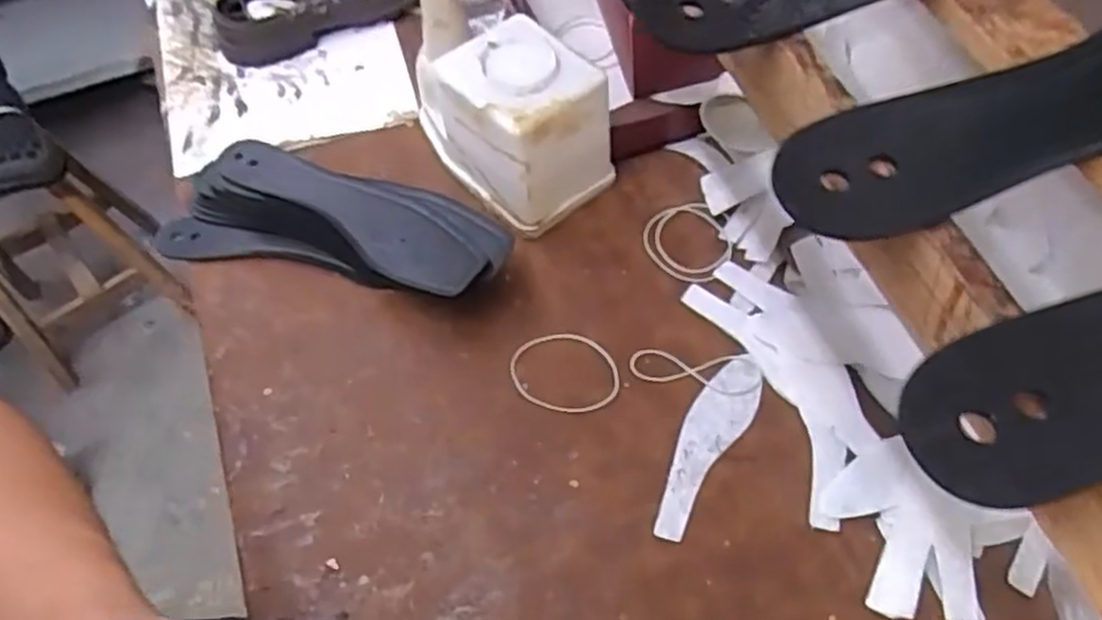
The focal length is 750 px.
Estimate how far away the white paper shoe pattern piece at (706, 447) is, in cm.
57.0
